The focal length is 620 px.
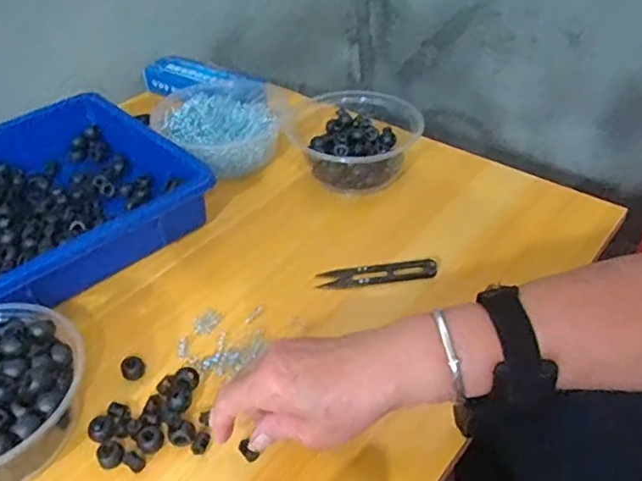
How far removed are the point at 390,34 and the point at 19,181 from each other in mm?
654

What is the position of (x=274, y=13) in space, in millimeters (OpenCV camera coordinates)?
(-76, -372, 1019)

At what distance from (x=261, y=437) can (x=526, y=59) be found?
764 millimetres

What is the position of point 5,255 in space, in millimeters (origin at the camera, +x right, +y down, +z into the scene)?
(-276, 13, 551)

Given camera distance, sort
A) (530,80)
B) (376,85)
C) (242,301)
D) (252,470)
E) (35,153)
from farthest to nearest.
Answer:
(376,85) → (530,80) → (35,153) → (242,301) → (252,470)

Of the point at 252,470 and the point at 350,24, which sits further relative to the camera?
the point at 350,24

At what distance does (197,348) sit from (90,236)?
14.1 cm

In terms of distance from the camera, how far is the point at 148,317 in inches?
19.86

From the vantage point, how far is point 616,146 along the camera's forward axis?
972 millimetres

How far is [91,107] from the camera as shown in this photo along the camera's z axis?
2.238 ft

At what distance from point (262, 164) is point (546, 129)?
0.574 m

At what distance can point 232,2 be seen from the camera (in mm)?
985

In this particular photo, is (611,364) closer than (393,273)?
Yes

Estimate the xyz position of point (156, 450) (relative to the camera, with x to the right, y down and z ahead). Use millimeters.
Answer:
(-109, 140, 416)

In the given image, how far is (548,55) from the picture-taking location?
90.7 cm

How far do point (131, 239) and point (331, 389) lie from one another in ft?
0.903

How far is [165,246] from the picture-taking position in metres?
0.574

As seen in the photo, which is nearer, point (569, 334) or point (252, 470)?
point (569, 334)

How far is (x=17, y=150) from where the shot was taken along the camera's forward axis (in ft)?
2.165

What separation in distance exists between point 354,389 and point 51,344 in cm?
21.6

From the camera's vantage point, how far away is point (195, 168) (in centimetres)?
57.7

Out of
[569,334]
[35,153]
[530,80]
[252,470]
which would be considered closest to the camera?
[569,334]

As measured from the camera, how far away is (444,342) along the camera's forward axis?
0.345m
